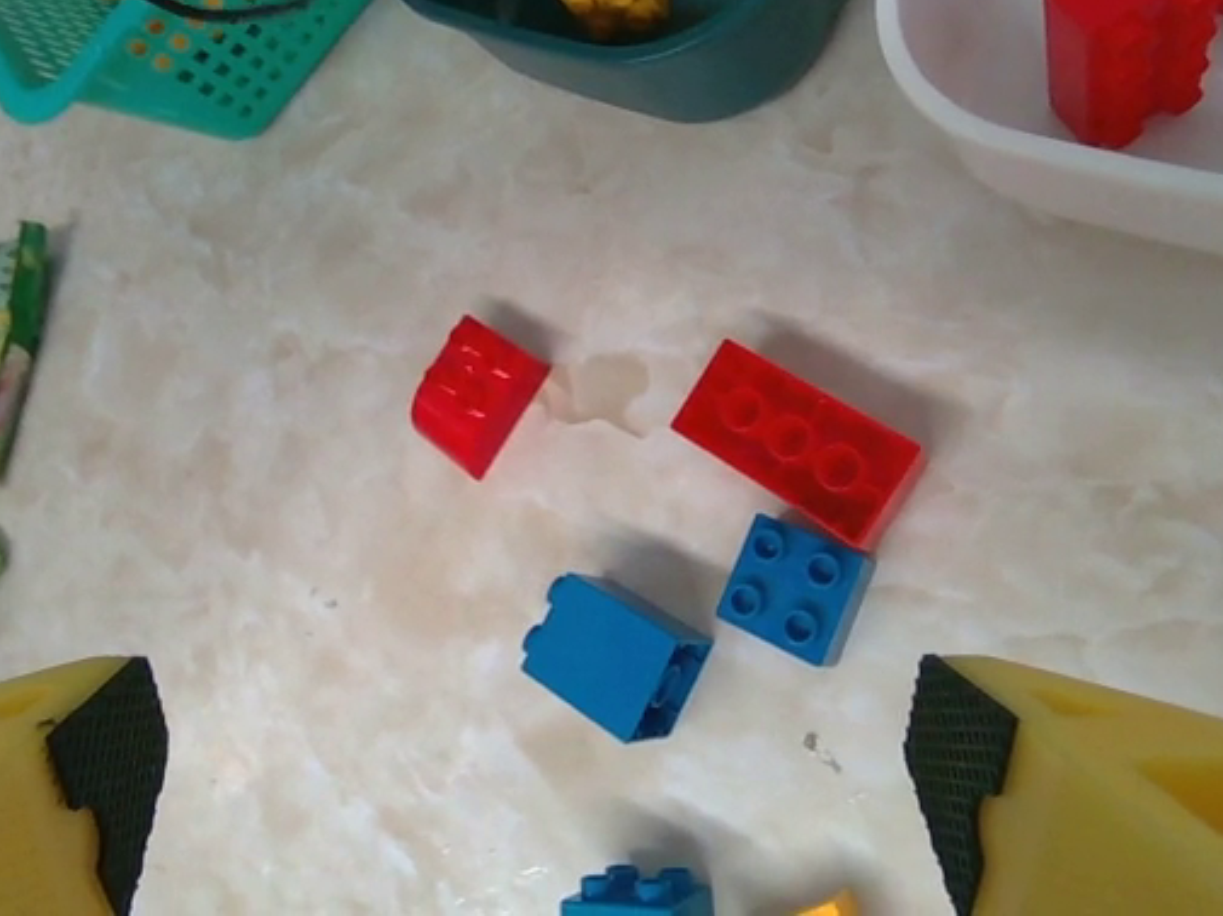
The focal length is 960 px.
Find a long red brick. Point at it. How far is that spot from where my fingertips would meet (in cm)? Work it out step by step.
Where the fingertips would meet: pixel (539, 704), depth: about 9.3 cm
Long red brick: pixel (797, 442), depth: about 26.5 cm
Ahead = object depth - fingertip depth = 26.5 - 9.3 = 17.2 cm
Right of the fingertips: about 7.3 cm
Down from the fingertips: about -0.8 cm
Distance = sqrt(ahead^2 + right^2 + down^2) = sqrt(17.2^2 + 7.3^2 + (-0.8)^2) = 18.7 cm
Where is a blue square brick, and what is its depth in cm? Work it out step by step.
Pixel: (795, 587)
Opposite edges: (736, 564), (857, 615)
Size in the image = sqrt((857 - 736)^2 + (615 - 564)^2) = 131 px
True size: about 3.4 cm
Distance = focal length * true size / size in the image = 960 * 3.4 / 131 = 24.9 cm
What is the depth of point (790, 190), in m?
0.31
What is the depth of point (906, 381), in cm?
27.6
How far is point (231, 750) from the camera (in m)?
0.35
